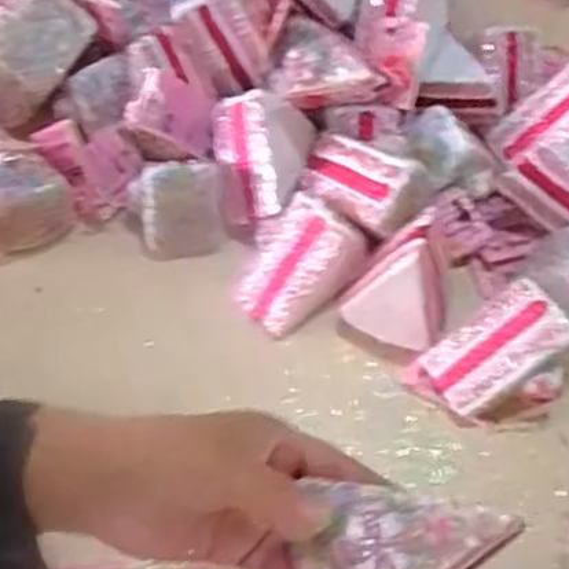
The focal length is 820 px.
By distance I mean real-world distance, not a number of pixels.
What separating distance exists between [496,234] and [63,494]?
1.277 ft

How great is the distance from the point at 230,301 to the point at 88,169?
6.25 inches

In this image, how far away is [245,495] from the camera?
339mm

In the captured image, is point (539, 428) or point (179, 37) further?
point (179, 37)

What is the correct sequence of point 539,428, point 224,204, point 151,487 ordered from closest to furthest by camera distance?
1. point 151,487
2. point 539,428
3. point 224,204

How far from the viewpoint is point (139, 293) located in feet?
1.97

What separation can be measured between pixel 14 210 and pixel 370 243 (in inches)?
9.99

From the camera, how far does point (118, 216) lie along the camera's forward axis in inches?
24.87

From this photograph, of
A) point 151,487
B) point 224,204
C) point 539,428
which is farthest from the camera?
point 224,204

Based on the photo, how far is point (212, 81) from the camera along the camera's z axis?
25.41 inches

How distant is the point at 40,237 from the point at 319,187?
0.21 metres

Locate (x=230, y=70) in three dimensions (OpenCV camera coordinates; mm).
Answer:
(-42, -167, 637)

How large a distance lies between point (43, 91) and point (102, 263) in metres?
0.15

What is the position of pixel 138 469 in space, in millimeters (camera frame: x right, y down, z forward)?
(-62, 78, 343)

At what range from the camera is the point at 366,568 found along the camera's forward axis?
324 millimetres

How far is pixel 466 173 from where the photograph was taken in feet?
2.00

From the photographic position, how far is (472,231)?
614mm

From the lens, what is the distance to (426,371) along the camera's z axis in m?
0.56

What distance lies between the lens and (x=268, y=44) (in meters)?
0.63

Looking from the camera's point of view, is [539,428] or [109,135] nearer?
[539,428]

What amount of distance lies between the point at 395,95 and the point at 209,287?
0.20 meters

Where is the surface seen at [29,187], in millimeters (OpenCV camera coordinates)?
(-183, -70, 577)
